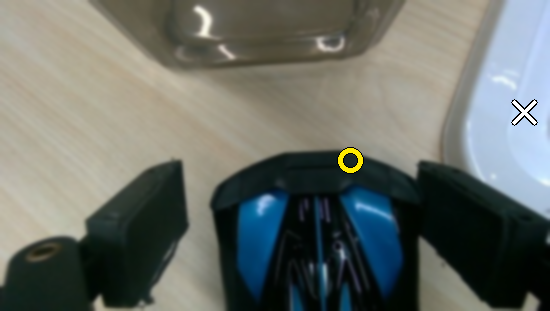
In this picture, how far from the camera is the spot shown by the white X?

about 12.0 centimeters

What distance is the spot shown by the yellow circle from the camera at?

about 9.4 centimeters

